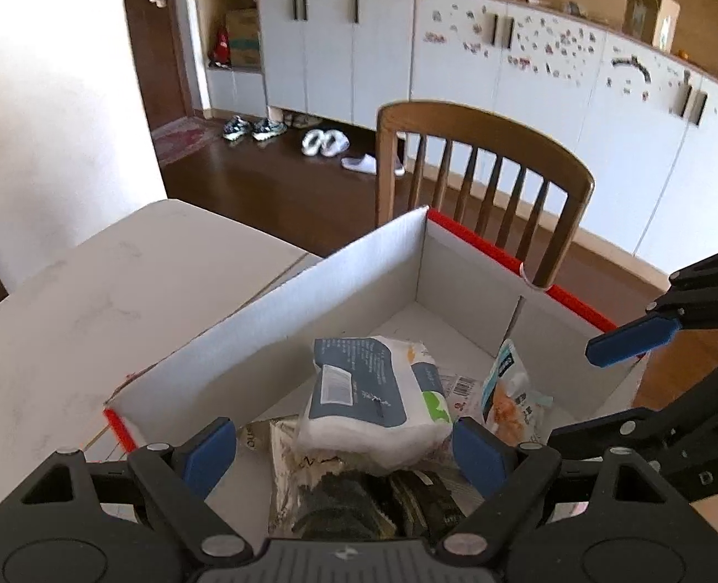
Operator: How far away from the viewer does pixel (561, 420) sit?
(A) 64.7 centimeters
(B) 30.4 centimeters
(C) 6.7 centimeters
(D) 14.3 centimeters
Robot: B
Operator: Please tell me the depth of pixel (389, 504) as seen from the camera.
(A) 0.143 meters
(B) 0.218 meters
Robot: B
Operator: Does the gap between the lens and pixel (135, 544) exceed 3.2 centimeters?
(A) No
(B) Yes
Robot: B
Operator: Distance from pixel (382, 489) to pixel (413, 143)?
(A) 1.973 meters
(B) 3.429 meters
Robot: A
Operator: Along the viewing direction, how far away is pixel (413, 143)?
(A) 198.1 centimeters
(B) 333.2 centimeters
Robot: A
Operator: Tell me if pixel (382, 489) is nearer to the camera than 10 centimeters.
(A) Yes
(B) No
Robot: B
